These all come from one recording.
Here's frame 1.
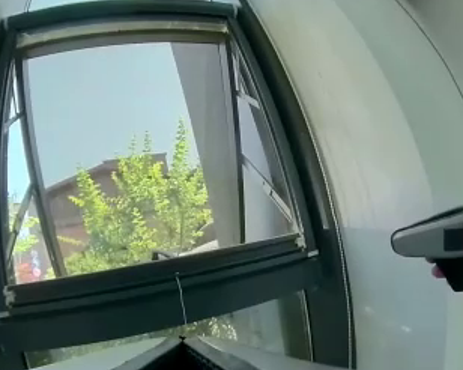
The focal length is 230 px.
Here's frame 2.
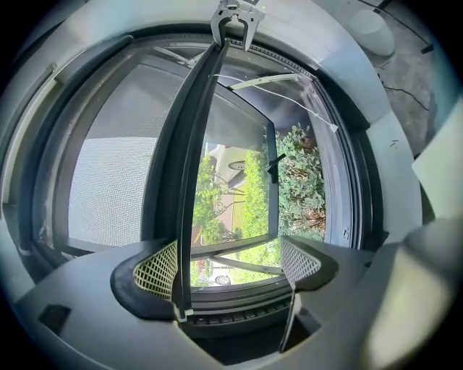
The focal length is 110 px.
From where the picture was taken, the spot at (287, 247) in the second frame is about 89 mm away.
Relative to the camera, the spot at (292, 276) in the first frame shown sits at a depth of 495 mm.
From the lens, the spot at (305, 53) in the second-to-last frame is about 561 mm away.
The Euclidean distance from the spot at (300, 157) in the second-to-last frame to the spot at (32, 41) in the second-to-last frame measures 842 mm.
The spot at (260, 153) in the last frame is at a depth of 547 mm.
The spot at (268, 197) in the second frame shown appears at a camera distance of 547 mm.
